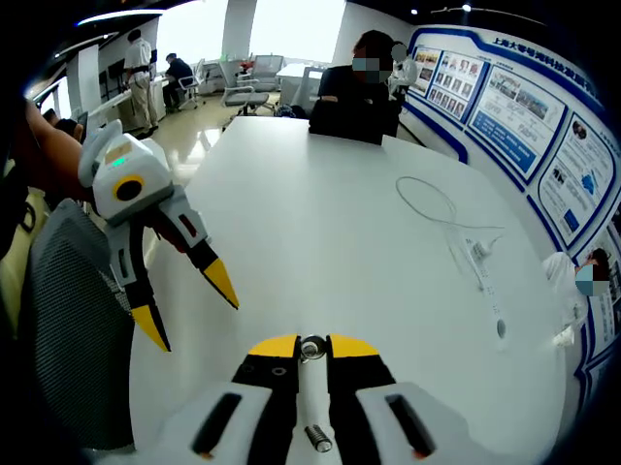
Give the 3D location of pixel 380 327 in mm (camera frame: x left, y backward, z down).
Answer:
(-84, -230, 111)

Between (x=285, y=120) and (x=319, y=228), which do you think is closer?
(x=319, y=228)

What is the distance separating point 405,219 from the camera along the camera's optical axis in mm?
366

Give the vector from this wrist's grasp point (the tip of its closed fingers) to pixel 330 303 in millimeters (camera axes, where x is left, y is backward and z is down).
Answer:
(-16, -115, 17)

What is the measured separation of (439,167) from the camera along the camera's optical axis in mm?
584

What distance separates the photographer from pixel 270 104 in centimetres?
264.2

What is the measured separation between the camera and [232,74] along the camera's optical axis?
1.705 meters

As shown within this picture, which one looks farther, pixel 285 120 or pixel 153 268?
pixel 285 120

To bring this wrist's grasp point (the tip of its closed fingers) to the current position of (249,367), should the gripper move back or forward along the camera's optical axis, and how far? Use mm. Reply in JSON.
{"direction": "back", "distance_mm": 60}

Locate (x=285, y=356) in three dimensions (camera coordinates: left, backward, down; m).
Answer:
(0.012, -0.076, 0.050)

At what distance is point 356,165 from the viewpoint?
18.00 inches

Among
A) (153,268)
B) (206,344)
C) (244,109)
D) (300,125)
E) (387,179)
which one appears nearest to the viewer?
(206,344)

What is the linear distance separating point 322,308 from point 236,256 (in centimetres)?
13.1

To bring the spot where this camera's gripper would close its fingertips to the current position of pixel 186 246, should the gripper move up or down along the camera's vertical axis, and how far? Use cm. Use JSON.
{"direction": "up", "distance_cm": 5.5}

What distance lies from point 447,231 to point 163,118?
3.894m

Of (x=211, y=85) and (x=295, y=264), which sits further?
(x=211, y=85)

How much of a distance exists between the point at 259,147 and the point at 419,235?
1.313ft

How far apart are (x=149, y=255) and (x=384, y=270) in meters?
0.349

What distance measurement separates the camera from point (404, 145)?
2.051 feet

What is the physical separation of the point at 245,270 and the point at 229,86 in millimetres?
2359

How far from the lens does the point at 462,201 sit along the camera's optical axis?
0.479m

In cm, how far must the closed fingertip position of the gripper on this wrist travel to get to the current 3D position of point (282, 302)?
11.4

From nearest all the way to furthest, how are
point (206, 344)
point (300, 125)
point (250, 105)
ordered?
point (206, 344), point (300, 125), point (250, 105)

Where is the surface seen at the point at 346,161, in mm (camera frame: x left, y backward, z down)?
(-79, -462, -187)

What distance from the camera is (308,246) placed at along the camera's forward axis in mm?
288

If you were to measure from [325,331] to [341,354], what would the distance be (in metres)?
0.148

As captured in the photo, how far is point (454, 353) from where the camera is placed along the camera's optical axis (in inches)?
8.35
